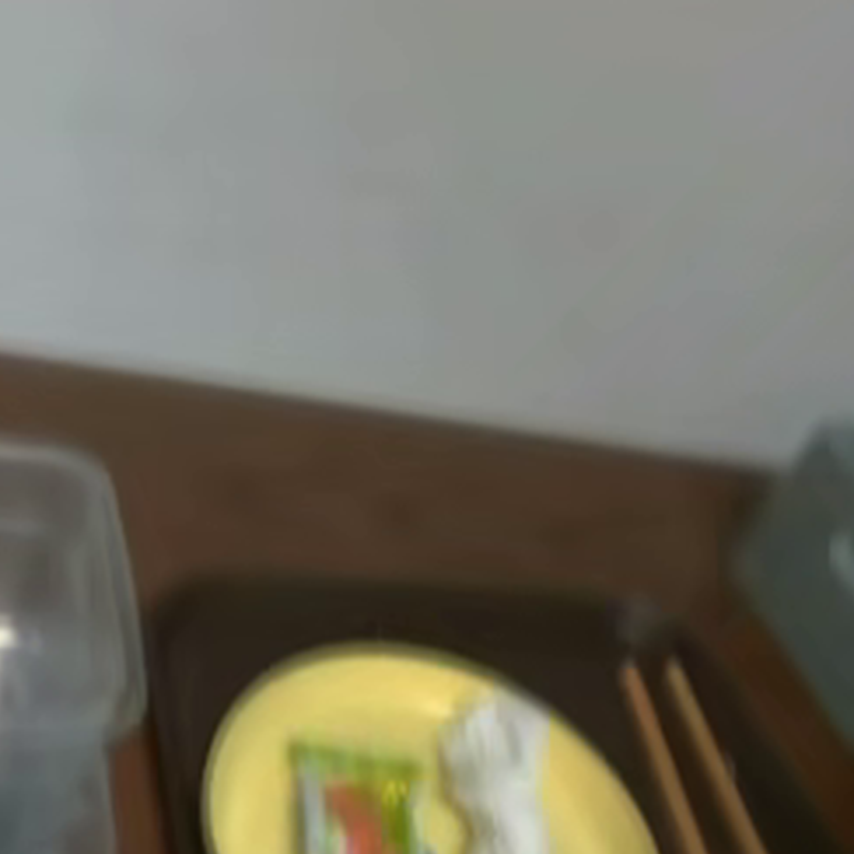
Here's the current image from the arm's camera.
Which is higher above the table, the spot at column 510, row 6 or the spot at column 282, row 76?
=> the spot at column 510, row 6
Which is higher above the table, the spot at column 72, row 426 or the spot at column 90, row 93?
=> the spot at column 90, row 93
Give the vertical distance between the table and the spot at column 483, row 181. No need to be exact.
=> 0.15 metres
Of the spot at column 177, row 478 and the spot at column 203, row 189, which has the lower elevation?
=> the spot at column 177, row 478
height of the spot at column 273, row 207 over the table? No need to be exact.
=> 0.11 metres
